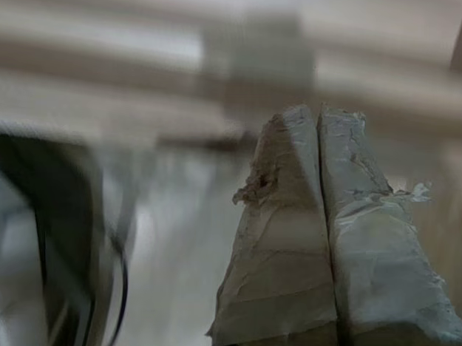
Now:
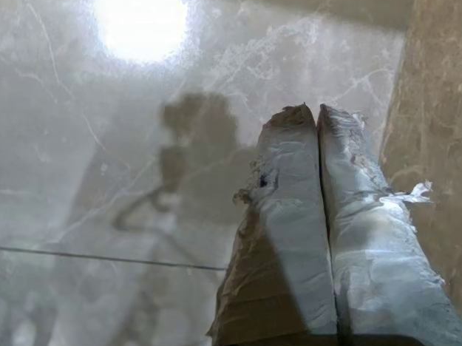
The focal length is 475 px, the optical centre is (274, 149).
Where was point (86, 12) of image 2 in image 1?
out of view
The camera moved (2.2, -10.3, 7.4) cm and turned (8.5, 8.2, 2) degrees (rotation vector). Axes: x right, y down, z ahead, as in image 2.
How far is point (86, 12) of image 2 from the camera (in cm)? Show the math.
Match in image 1: out of view, so can't triangulate
Depth ≈ 50.0 cm
